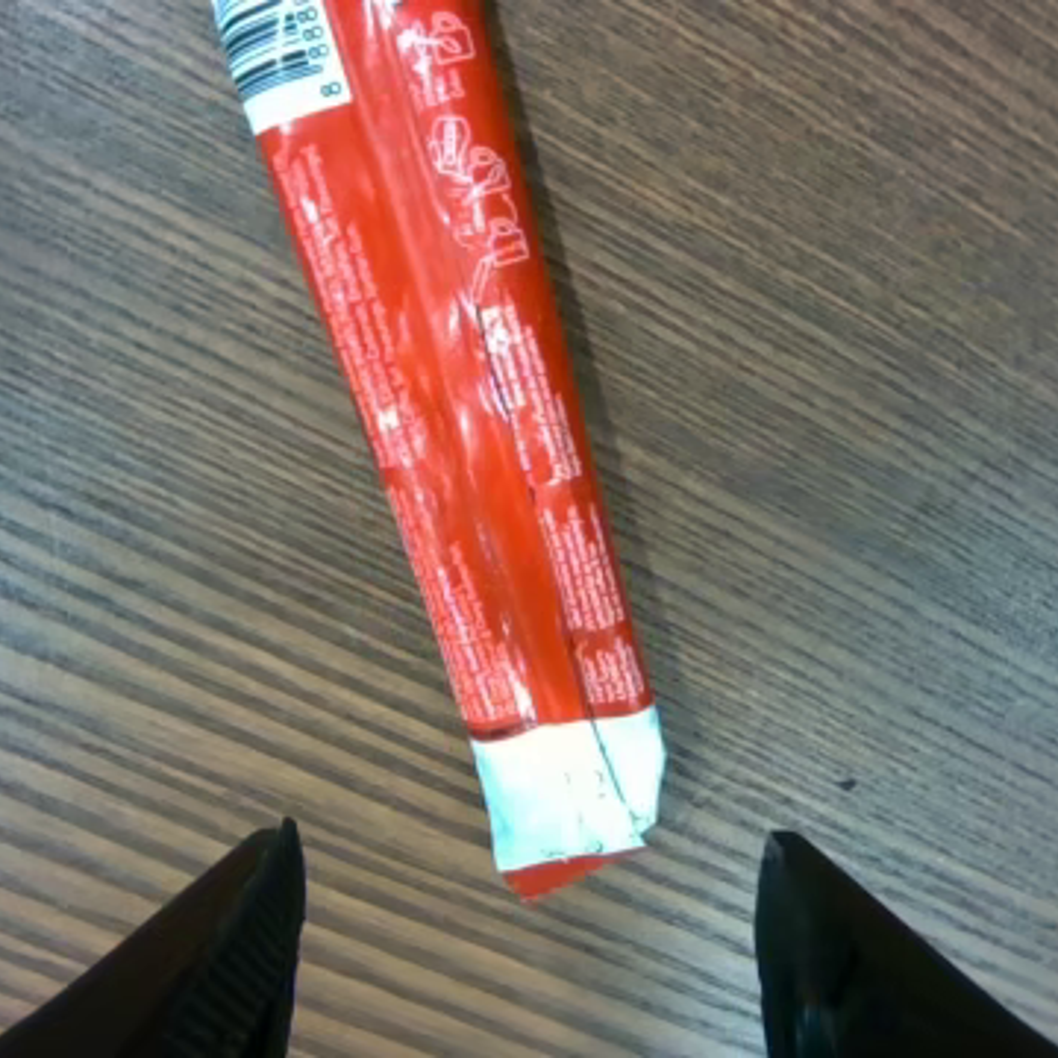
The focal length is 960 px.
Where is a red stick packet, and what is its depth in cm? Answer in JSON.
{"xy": [365, 77], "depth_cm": 11.3}
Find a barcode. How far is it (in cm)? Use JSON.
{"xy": [265, 77], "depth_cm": 11.2}
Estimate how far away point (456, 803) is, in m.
0.151
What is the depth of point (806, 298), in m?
0.127
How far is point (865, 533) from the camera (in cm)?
13.7
